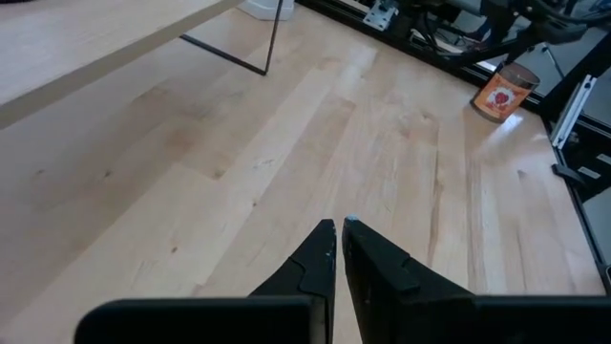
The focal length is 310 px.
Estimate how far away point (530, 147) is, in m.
0.56
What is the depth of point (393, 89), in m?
0.56
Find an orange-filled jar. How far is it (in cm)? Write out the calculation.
Location: (499, 98)
Edge pixels: (490, 79), (519, 104)
Apparent size = sqrt((519 - 490)^2 + (104 - 79)^2) = 38 px
Actual size: about 6.9 cm
Distance = focal length * actual size / apparent size = 310 * 6.9 / 38 = 56.3 cm
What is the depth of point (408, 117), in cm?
51.1
